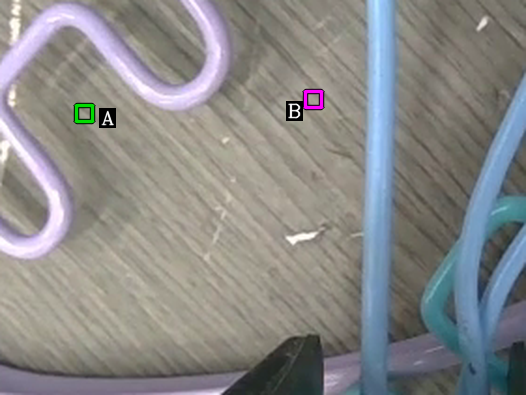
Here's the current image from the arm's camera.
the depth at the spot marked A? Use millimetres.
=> 185
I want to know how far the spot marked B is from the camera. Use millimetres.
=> 169
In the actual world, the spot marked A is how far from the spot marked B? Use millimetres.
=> 50
